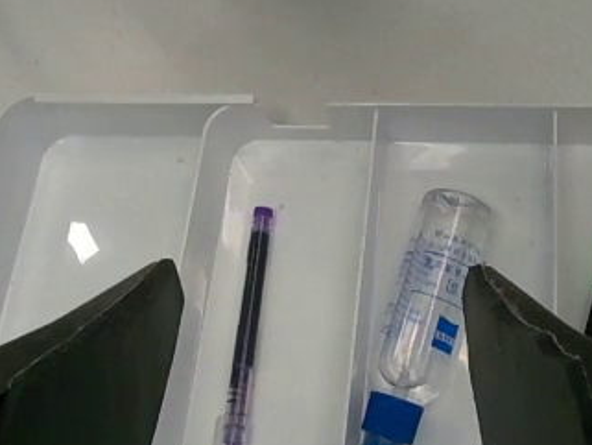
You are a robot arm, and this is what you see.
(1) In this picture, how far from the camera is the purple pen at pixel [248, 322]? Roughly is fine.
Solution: 34 cm
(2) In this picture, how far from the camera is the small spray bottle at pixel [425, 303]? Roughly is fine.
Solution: 30 cm
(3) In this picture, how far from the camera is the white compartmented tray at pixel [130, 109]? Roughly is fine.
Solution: 37 cm
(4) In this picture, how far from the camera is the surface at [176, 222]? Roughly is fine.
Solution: 37 cm
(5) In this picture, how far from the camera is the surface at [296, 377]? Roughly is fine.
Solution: 33 cm
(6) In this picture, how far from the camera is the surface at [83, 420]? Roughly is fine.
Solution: 10 cm
